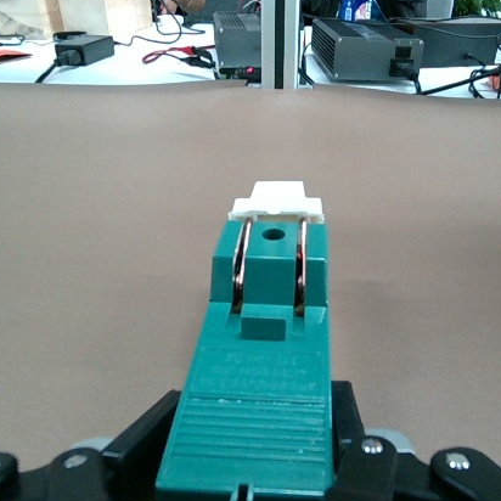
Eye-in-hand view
The load switch near 260,372 sits 0.035 metres from the gripper's fingertips.
